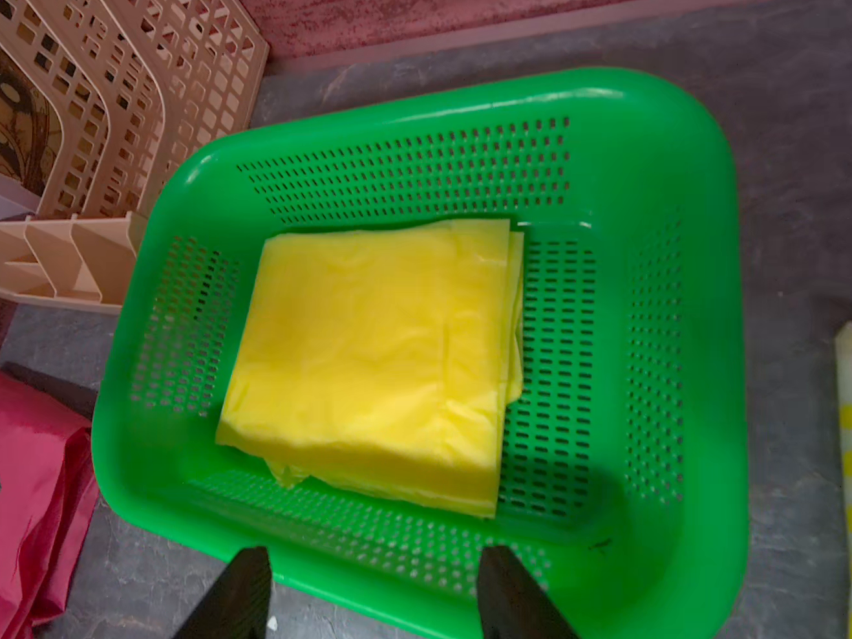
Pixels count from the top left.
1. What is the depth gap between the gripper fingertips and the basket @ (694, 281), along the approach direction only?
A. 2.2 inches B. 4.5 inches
B
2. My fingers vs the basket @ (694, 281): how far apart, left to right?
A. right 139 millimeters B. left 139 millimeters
A
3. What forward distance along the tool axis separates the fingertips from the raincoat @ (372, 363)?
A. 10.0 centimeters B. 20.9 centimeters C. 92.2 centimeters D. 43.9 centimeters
B
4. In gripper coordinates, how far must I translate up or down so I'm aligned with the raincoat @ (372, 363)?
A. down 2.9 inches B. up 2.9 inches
A
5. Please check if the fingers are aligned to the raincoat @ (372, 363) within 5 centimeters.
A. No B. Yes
A
